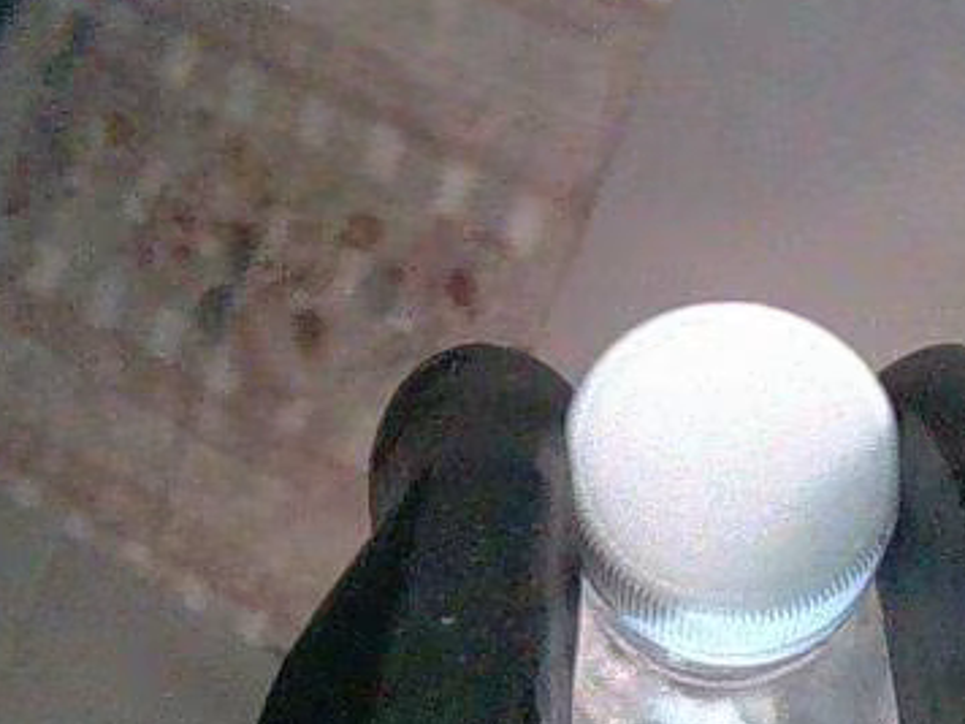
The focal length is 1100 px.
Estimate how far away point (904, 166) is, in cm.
61.6
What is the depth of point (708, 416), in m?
0.089
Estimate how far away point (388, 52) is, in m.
0.687
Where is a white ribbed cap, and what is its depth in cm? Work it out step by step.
Pixel: (730, 432)
Endpoints: (731, 305), (731, 665)
Span in pixels = 665 - 305 = 360 px
Physical span: about 3.0 cm
Depth = focal length * physical span / span in pixels = 1100 * 3.0 / 360 = 9.2 cm
